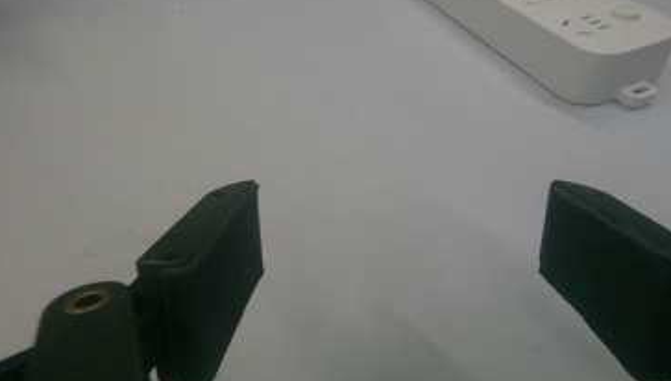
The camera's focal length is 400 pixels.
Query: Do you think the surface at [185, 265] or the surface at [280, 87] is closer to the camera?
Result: The surface at [185, 265], I think.
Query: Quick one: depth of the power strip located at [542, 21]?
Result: About 21.1 cm.
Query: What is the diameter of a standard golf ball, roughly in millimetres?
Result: A standard golf ball is about 43 millimetres in diameter.
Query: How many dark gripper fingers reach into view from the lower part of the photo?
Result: There are two dark gripper fingers.
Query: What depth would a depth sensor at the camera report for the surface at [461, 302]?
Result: The depth is 14.0 cm.
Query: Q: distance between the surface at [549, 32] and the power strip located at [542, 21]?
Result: It comes to 1.0 cm.
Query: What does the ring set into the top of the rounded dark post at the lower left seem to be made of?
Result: Brass-coloured metal
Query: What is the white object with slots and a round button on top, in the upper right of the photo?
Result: It is a power strip.
